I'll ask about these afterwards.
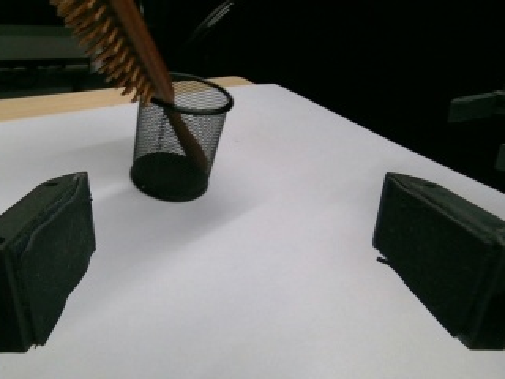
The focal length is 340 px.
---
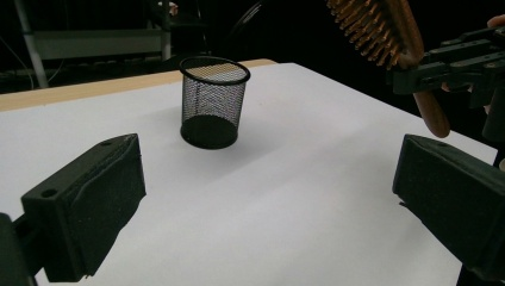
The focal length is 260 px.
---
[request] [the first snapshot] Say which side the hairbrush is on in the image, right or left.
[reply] left
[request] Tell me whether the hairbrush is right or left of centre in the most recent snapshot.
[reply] right
